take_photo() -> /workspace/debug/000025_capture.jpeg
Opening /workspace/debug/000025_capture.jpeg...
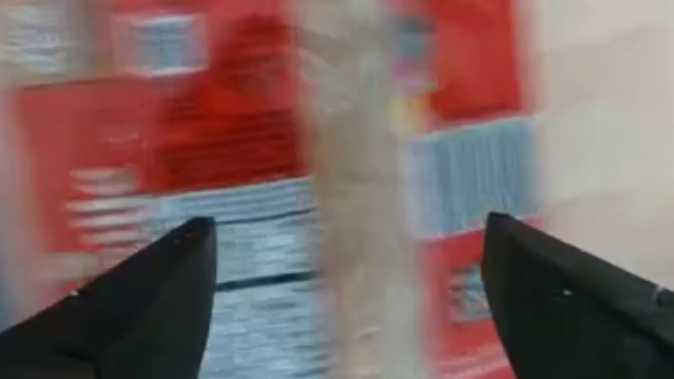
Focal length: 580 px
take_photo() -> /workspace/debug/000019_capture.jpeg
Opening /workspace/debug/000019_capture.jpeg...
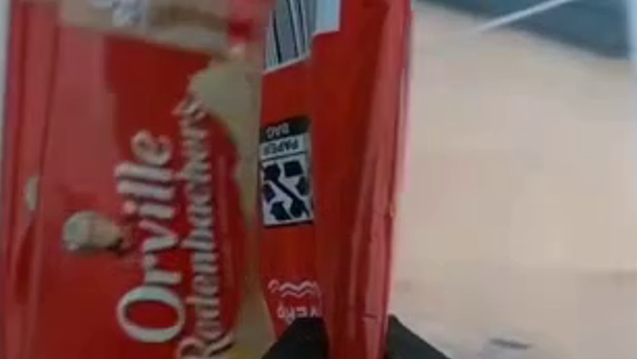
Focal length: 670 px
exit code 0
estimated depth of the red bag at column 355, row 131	86 millimeters
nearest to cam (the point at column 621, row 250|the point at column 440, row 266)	the point at column 440, row 266
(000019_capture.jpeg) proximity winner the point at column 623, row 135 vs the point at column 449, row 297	the point at column 449, row 297
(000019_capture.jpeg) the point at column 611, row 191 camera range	350 millimeters
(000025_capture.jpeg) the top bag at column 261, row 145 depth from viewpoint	167 millimeters
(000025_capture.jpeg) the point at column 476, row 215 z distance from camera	180 millimeters
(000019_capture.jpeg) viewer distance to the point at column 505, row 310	298 millimeters
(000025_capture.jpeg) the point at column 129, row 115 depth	162 millimeters
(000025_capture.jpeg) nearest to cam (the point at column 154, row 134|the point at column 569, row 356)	the point at column 569, row 356
